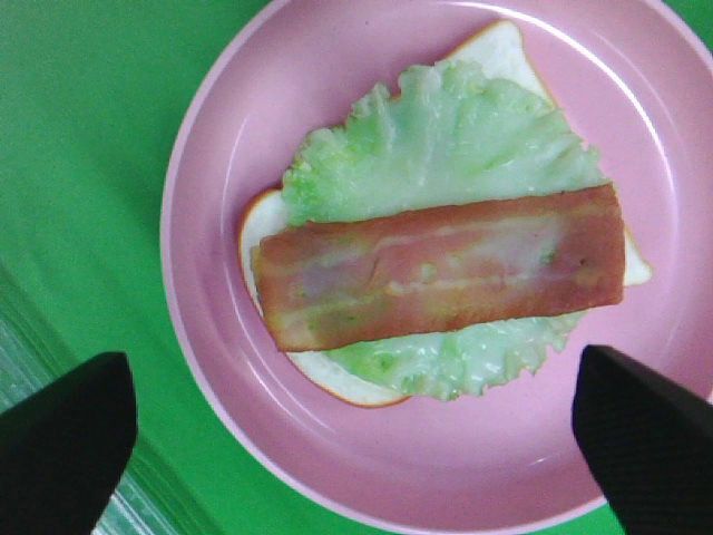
> So how far away from us is the surface at (164, 31) in this picture?
214 mm
> I'd like the distance from the camera to the surface at (585, 353).
118 mm
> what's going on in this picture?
a pink plate on a green surface holds a slice of bread topped with lettuce and a strip of bacon, with two dark gripper fingers at the edges.
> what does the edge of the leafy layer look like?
ruffled and frilly
> Give me the depth of the surface at (378, 215).
194 mm
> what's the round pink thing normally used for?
serving food
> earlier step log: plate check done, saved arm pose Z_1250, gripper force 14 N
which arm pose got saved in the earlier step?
the saved arm pose was Z_1250.
> Has the bacon strip at pixel (446, 268) got more than 90 mm of space between it and the camera?
yes
